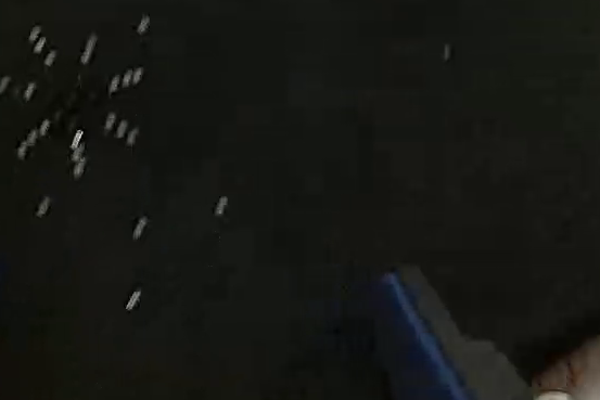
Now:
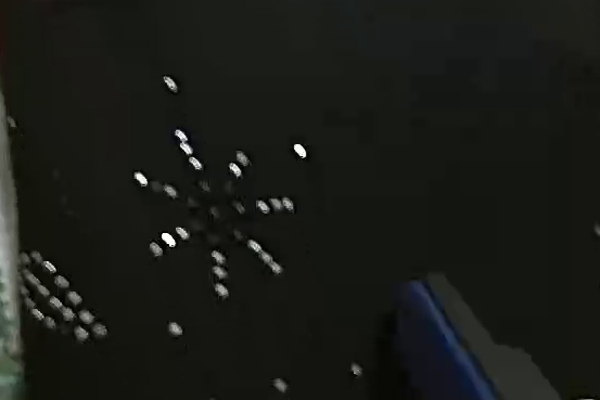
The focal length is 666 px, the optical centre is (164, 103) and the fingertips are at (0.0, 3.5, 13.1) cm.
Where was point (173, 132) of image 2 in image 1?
[29, 33]
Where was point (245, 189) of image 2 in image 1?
[97, 71]
